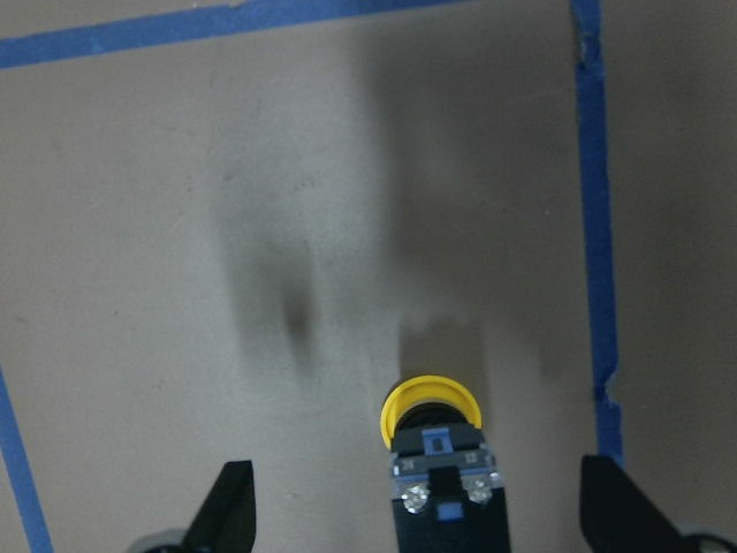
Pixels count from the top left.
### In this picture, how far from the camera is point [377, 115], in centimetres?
About 19.0 centimetres.

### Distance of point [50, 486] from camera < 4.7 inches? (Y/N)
N.

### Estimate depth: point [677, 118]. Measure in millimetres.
About 188 millimetres.

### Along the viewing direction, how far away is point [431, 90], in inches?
About 7.4 inches.

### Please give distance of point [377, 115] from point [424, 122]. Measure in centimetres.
About 1.7 centimetres.

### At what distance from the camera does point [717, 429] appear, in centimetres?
About 21.1 centimetres.

